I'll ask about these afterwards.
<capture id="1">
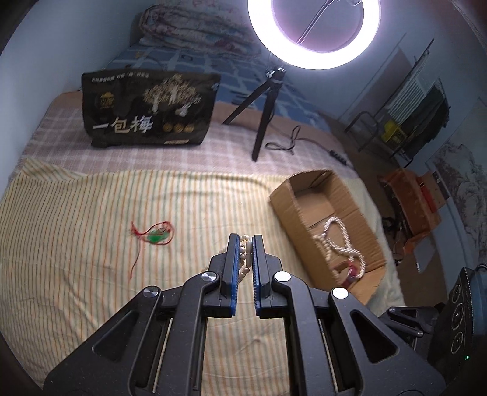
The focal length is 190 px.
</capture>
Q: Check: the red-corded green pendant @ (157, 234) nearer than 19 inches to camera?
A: Yep
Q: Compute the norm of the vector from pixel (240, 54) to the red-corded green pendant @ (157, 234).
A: 41.4 inches
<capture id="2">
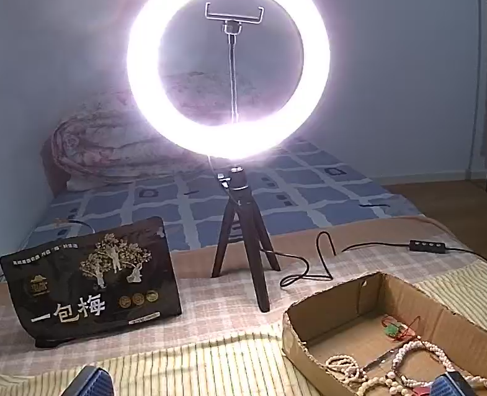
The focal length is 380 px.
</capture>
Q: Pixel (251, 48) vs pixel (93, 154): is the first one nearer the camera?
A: Nope
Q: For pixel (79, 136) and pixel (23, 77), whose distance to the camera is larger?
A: Pixel (79, 136)
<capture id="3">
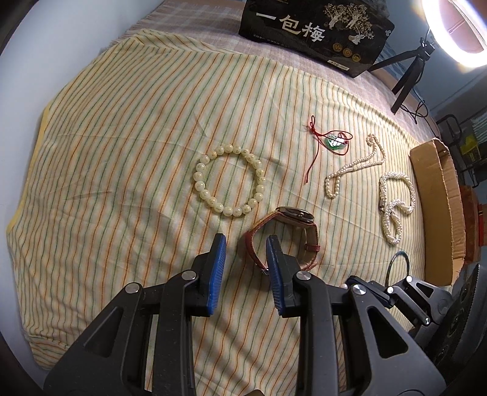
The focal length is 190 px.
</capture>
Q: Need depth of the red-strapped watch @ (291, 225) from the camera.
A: 6.2 inches
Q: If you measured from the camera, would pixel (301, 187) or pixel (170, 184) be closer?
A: Pixel (170, 184)
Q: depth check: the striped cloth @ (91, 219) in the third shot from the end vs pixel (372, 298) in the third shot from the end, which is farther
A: Pixel (372, 298) in the third shot from the end
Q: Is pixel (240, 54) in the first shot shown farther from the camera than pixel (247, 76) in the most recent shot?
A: Yep
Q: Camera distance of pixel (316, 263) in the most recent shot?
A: 6.0 inches
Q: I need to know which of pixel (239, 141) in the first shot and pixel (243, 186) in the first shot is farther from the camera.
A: Pixel (239, 141) in the first shot
